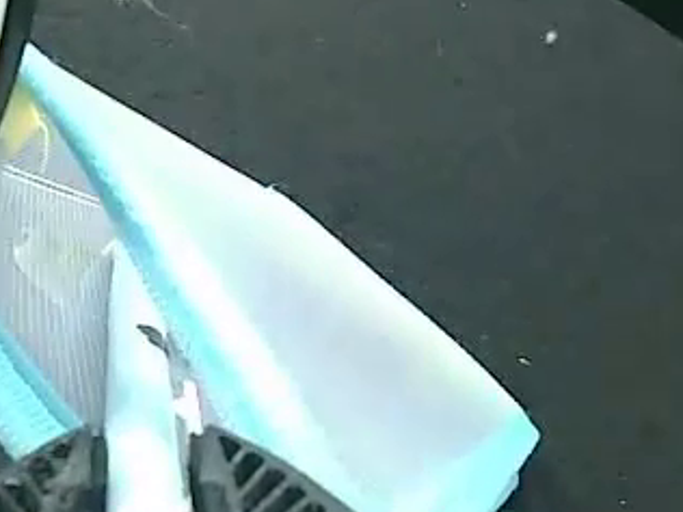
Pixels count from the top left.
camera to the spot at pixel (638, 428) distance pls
33 cm.
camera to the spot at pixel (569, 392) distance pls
33 cm.
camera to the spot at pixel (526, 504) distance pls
30 cm.
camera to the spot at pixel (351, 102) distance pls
39 cm.
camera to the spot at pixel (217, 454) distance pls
13 cm.
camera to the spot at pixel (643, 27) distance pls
45 cm.
